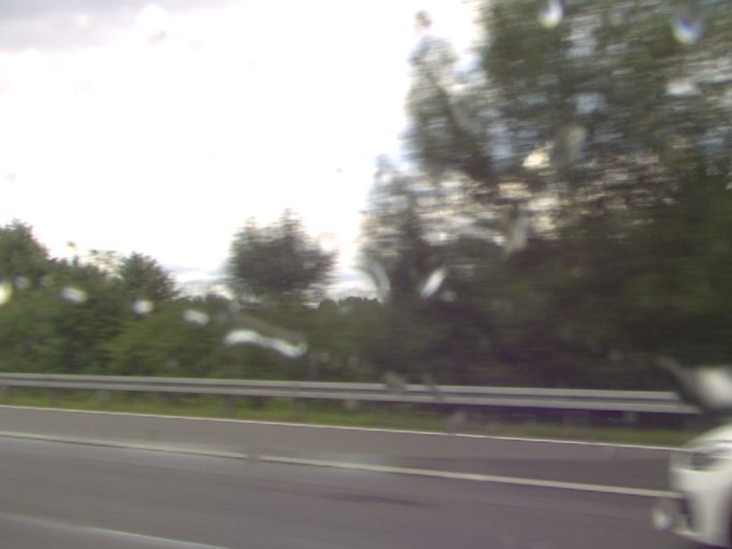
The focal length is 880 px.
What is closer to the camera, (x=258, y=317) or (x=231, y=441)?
(x=231, y=441)

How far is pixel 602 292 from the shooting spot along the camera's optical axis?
1651 centimetres

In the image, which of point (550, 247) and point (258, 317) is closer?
point (550, 247)

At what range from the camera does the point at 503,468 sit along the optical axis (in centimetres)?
1020

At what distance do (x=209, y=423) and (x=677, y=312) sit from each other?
8742mm

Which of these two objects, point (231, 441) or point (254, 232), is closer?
point (231, 441)

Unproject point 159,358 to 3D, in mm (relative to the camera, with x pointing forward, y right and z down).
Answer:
(23937, -5474, 2190)

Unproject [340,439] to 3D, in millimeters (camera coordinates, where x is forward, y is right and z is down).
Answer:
(13558, -395, 2450)

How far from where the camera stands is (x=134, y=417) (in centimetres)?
1757

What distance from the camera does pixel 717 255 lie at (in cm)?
1588

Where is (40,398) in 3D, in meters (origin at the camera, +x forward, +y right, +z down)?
(23.09, -8.30, 3.07)

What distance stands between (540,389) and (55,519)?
1173 centimetres

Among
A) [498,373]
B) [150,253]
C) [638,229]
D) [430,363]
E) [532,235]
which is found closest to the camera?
[638,229]

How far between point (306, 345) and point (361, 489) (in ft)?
41.4

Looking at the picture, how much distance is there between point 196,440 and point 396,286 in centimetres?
717

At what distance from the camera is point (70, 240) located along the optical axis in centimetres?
2801

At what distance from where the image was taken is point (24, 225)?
210ft

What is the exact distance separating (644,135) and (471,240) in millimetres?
3532

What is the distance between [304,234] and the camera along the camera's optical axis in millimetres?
25786

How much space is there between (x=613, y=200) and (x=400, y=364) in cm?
638

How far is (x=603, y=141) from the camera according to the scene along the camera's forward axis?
16.4m

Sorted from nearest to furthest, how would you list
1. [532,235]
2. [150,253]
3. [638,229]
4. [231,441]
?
[231,441], [638,229], [532,235], [150,253]

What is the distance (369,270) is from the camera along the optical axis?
1918 cm
